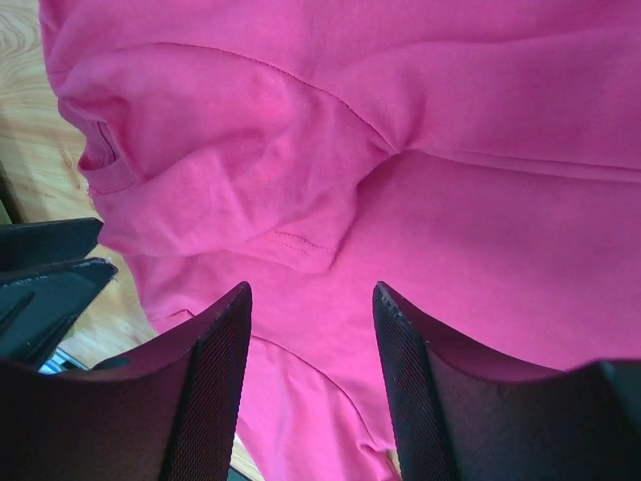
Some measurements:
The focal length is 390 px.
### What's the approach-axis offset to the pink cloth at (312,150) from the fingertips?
Looks like 0.053 m.

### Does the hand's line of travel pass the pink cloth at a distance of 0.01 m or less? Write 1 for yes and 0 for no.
0

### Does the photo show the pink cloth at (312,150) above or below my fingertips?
The pink cloth at (312,150) appears above the fingertips in the photo.

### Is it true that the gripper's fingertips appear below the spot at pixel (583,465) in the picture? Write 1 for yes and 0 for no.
0.

